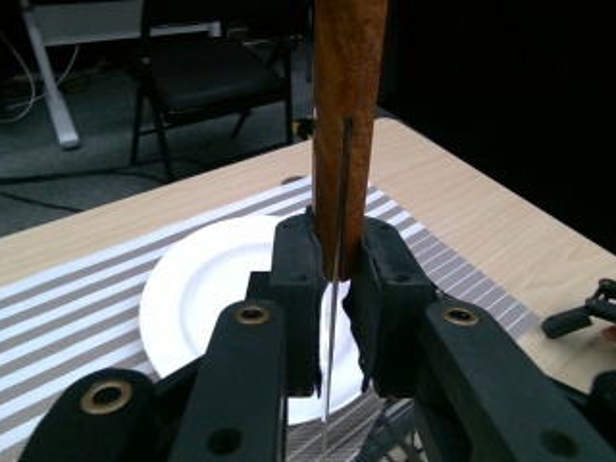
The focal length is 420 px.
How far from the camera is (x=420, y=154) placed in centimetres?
61.0

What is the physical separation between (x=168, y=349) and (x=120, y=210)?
0.214 meters

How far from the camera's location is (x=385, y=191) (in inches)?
21.11

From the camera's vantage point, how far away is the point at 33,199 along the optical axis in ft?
4.461

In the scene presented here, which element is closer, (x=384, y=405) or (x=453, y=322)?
(x=453, y=322)

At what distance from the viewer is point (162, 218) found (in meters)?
0.457

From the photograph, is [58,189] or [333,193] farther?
[58,189]

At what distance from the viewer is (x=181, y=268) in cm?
37.0

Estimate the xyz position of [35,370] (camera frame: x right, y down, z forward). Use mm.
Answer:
(-213, 109, 319)

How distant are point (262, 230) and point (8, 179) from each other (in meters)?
1.422

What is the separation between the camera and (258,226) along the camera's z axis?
415 mm

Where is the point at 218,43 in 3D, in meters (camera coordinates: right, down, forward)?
(-0.295, -0.618, 1.365)

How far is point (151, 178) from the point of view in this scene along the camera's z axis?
4.905ft

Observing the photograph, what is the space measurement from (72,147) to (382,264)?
1.770m

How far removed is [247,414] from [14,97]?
7.473ft

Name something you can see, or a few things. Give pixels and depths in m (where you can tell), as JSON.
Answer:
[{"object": "knife", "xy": [347, 126]}, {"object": "plate", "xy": [199, 289], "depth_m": 0.371}]

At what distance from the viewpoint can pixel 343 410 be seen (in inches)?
12.76

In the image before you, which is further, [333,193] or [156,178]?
[156,178]
